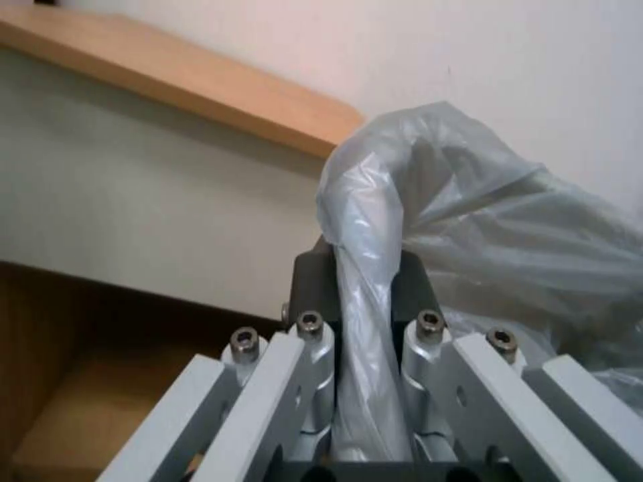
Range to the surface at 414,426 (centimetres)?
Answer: About 9.8 centimetres from the camera.
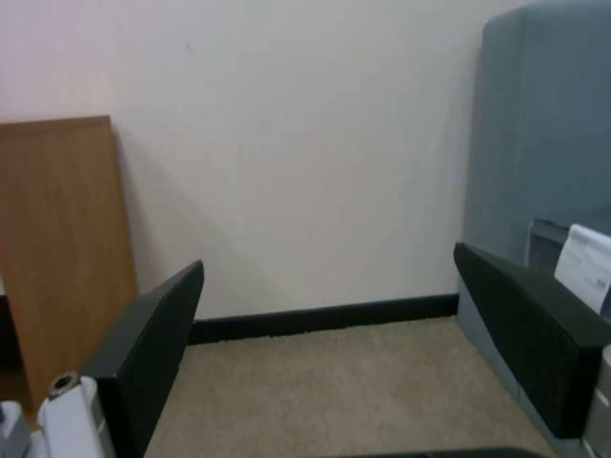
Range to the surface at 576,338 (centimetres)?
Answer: About 7.3 centimetres from the camera.
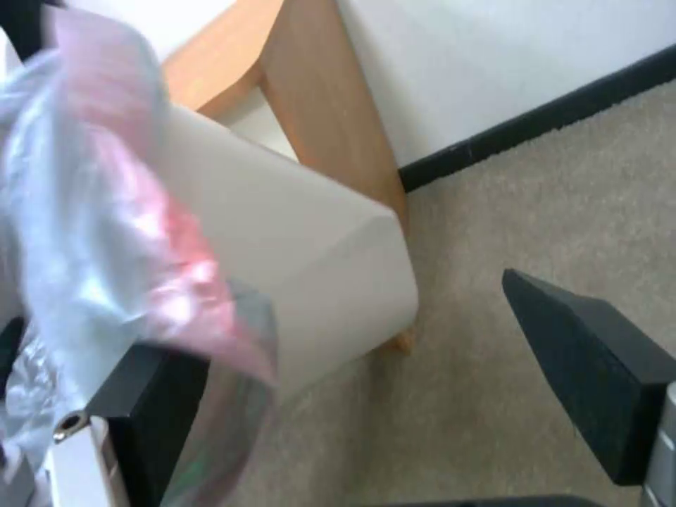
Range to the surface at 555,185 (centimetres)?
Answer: About 61.0 centimetres from the camera.
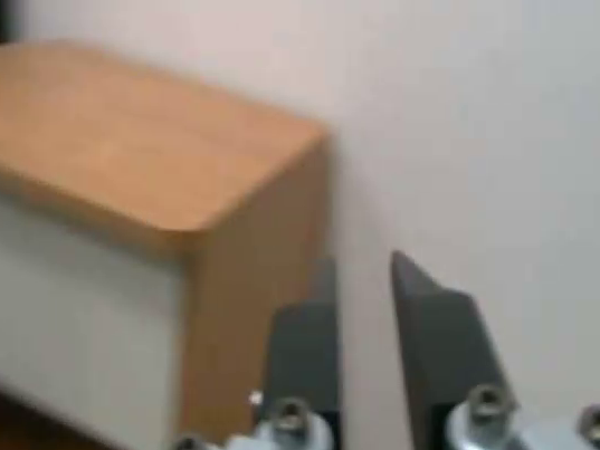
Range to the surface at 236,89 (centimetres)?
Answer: About 66.8 centimetres from the camera.
